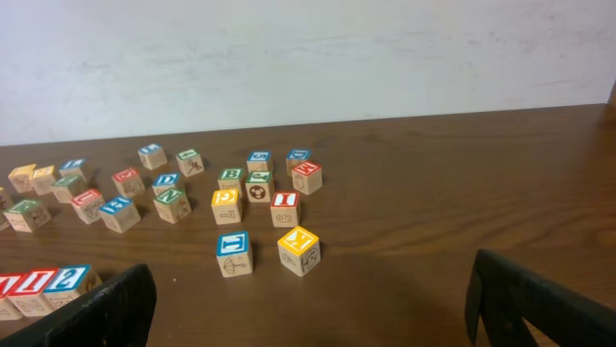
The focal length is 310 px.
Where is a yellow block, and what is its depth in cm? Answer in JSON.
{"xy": [300, 239], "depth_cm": 30.7}
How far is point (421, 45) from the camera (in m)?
0.543
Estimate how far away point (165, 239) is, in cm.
36.7
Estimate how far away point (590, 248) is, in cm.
30.8
